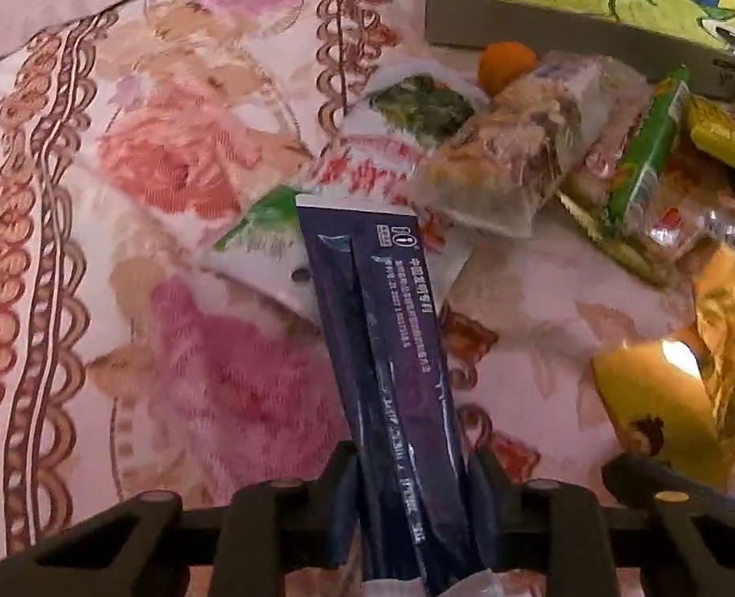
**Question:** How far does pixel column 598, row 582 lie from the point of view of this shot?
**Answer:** Its depth is about 65mm.

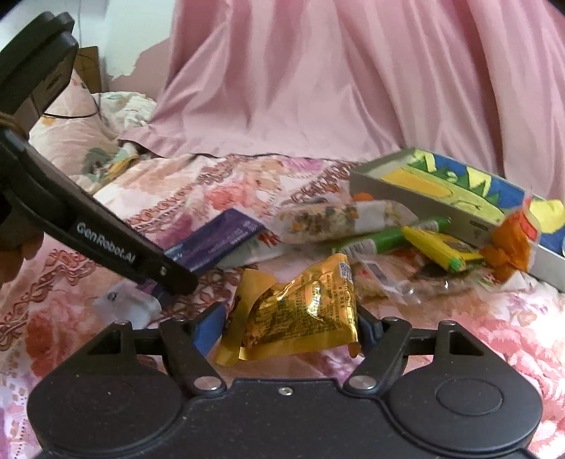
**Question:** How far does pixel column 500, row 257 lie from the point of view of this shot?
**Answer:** Its depth is about 197mm.

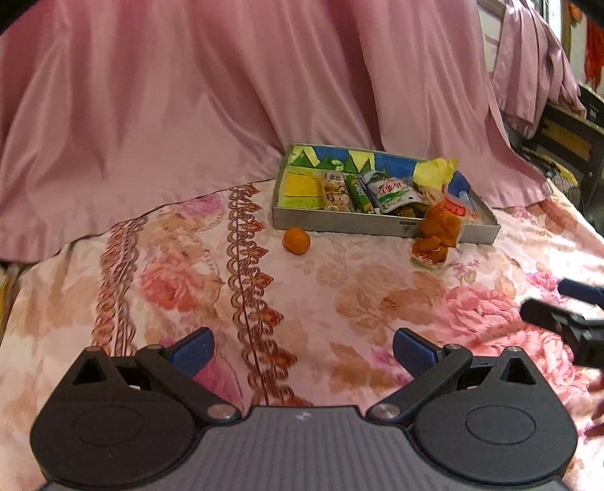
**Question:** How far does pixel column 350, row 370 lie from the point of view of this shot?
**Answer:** Its depth is about 236mm.

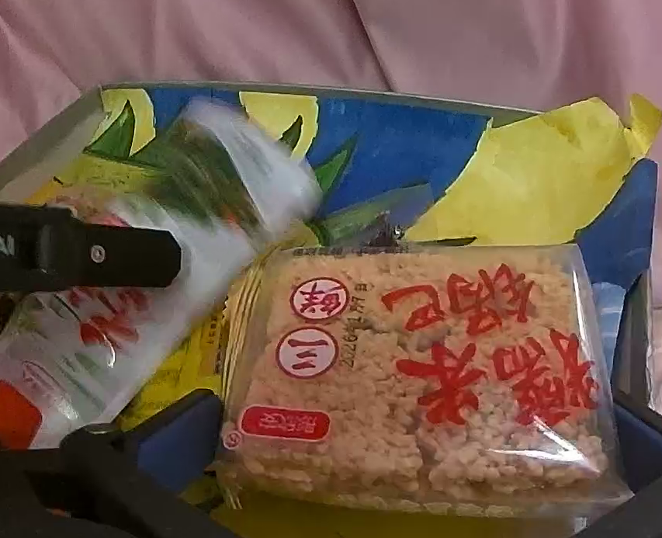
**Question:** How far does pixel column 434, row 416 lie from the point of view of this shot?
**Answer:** Its depth is about 118mm.

